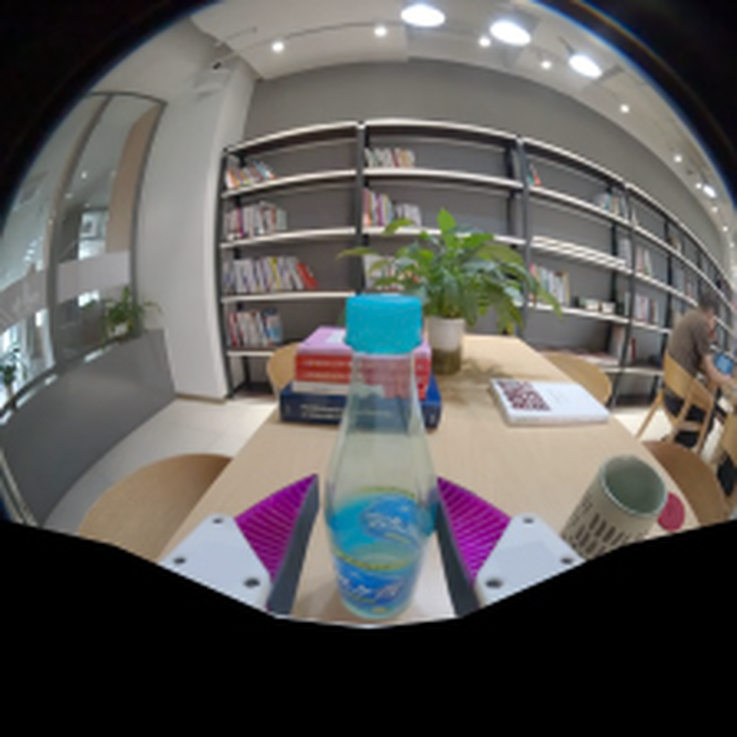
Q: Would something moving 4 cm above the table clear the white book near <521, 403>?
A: Yes.
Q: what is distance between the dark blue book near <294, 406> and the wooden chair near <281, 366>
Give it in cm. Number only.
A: 37.1
